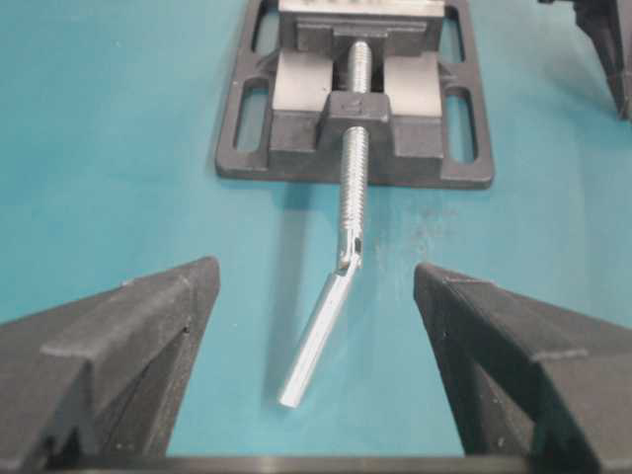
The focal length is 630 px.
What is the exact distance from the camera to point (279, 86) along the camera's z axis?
0.388 m

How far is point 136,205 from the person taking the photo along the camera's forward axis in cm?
36.6

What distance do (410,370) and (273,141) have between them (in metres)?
0.148

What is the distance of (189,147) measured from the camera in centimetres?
39.4

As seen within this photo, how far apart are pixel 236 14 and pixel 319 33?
4.50 inches

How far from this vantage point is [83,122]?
40.7cm

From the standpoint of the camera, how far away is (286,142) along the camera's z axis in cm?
36.0

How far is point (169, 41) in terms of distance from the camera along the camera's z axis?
1.510 ft

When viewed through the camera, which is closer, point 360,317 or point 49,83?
point 360,317

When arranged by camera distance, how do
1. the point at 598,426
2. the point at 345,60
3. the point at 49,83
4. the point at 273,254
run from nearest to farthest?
the point at 598,426 < the point at 273,254 < the point at 345,60 < the point at 49,83

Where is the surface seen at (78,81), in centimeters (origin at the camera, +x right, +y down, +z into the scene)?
(-15.6, -10.5, 43.2)

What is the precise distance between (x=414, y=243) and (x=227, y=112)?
0.148 meters

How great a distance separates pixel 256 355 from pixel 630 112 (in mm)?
288

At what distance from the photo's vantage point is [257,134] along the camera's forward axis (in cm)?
40.3

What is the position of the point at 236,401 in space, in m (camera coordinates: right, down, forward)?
(-0.032, 0.079, 0.295)

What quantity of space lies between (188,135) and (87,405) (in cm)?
32.7

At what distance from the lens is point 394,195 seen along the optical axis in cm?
37.2

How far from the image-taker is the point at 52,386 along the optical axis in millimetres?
88

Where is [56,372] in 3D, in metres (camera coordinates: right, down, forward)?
(-0.035, 0.020, 0.089)

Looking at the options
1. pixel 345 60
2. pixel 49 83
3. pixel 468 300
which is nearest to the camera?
pixel 468 300

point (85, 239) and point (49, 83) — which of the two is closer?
point (85, 239)

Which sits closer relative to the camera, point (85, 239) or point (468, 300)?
point (468, 300)

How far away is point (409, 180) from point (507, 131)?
84 mm
